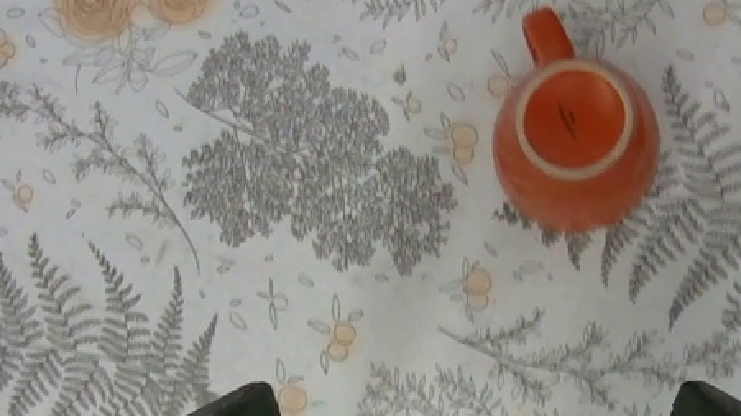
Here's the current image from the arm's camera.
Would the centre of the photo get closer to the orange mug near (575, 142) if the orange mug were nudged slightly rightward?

No

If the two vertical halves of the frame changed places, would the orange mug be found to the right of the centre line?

No

